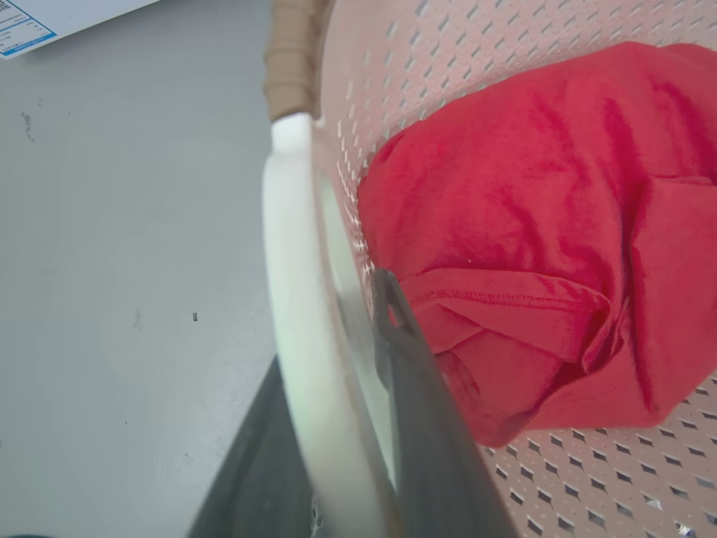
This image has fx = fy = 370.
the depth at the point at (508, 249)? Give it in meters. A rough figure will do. 0.23
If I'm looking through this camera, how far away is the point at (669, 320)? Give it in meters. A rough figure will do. 0.22
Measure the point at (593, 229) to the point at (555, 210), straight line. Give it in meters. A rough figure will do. 0.03
